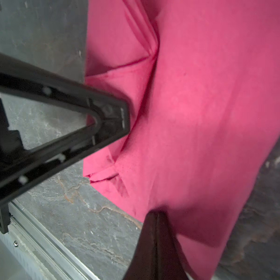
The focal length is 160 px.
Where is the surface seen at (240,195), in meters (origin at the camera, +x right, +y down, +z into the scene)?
(0.047, 0.024, 0.069)

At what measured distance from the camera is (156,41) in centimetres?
6.8

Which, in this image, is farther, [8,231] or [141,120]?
[8,231]

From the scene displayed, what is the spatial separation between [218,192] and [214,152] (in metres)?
0.019

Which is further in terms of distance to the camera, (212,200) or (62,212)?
(62,212)

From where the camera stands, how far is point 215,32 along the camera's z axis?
5.7 cm

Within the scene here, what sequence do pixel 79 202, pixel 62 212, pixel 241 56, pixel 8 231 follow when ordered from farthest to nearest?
1. pixel 8 231
2. pixel 62 212
3. pixel 79 202
4. pixel 241 56

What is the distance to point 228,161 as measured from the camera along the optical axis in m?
0.068

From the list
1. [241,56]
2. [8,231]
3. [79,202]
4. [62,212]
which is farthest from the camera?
[8,231]

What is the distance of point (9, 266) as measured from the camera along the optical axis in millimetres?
338

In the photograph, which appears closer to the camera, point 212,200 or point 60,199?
point 212,200

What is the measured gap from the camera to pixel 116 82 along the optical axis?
7.3cm

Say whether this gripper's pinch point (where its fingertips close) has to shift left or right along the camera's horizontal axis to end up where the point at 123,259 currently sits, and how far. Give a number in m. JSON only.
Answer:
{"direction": "left", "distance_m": 0.021}

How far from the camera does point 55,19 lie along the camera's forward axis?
4.51 inches

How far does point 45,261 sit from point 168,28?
0.956 ft

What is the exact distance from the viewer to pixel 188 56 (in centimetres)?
6.5

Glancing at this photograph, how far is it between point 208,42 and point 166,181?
0.216 ft

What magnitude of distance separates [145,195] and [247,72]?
3.15 inches

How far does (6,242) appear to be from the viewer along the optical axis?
30.6 centimetres

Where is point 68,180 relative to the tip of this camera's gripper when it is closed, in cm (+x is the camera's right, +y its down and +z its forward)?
(-7.3, -1.3, 5.6)

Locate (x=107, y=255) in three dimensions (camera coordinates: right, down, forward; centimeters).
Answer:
(-2.7, 9.4, 14.4)

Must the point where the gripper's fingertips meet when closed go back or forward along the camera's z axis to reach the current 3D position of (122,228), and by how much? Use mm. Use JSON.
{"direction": "forward", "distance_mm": 29}

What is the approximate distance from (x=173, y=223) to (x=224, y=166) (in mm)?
45

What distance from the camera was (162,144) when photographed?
0.084 meters

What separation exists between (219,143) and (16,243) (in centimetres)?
33.6

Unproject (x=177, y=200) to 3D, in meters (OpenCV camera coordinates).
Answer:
(0.021, 0.031, 0.087)

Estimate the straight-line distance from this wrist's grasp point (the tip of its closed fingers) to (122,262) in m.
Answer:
0.064
